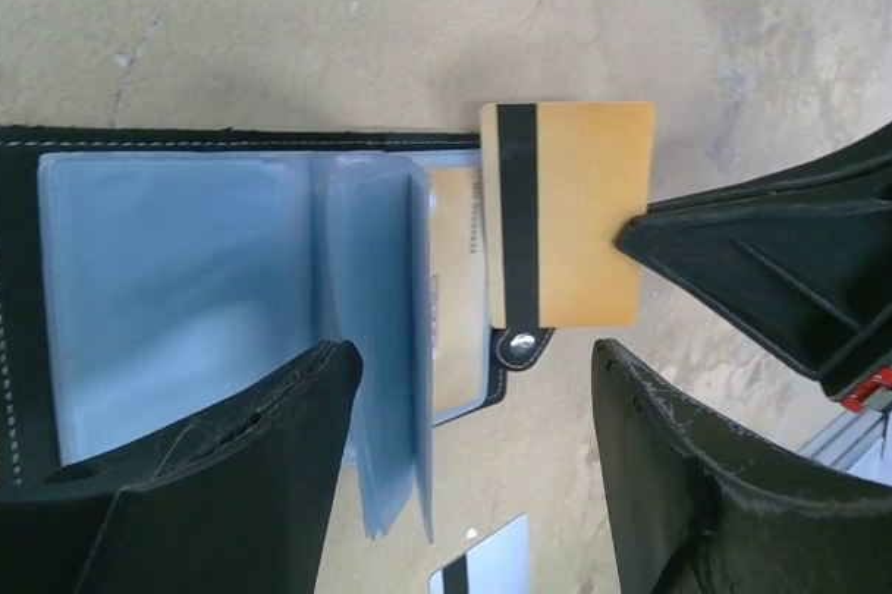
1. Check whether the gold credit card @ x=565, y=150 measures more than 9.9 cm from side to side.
no
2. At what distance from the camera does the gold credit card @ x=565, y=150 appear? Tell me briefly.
The gold credit card @ x=565, y=150 appears at a camera distance of 19.5 cm.
